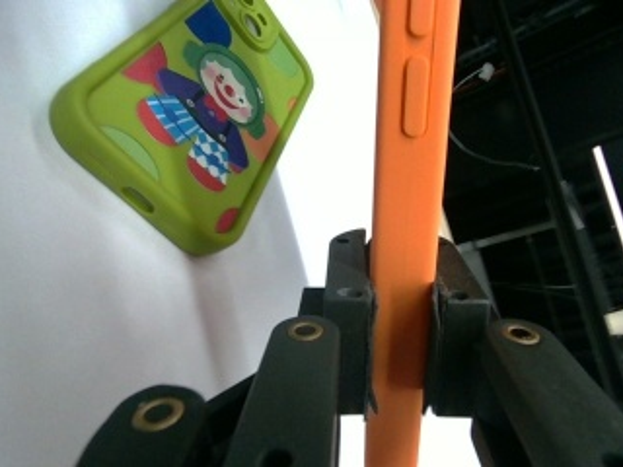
- For this image, determine the depth of the surface at (586,22). I need it in m. Digits only.
= 1.514
- What is the direct line distance between the surface at (74,55) and the surface at (178,137) (m)? Digits only.
= 0.041
- The surface at (339,160) and the surface at (74,55): which one is nearer to the camera?
= surface at (74,55)
- Find the distance between the surface at (53,427) and the camera. I need it in m. Digits only.
= 0.113
